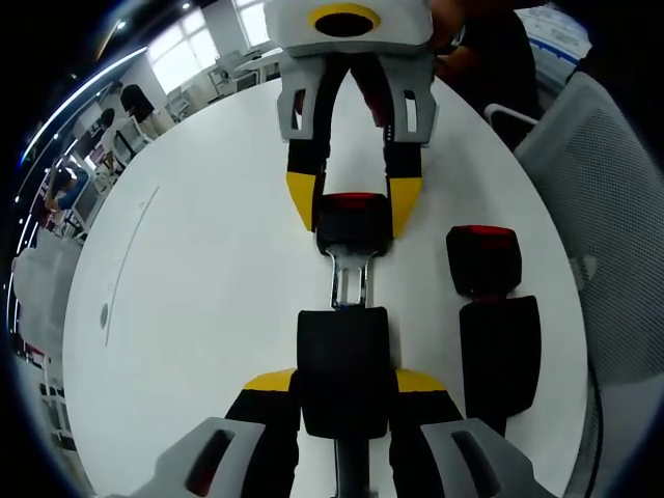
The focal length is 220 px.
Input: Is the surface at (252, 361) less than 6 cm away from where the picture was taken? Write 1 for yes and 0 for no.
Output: 0
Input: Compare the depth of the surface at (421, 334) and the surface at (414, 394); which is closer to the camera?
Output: surface at (414, 394)
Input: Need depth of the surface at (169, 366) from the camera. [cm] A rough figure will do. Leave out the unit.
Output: 14
